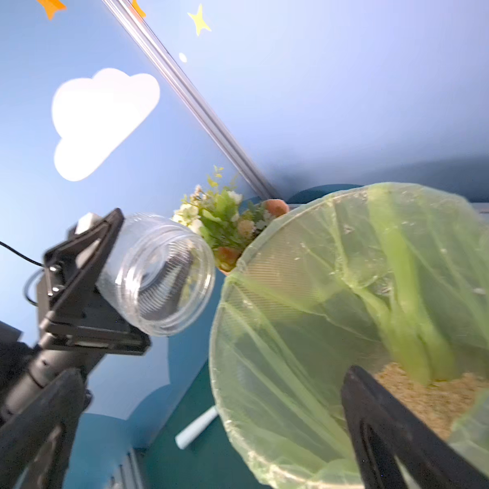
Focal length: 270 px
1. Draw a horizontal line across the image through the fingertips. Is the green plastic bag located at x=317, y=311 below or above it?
above
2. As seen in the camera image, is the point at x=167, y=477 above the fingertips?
no
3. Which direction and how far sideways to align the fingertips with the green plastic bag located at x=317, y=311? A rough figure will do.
16 cm right
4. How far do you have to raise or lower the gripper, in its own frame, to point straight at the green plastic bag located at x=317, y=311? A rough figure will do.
19 cm down
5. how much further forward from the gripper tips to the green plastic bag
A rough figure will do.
24 cm
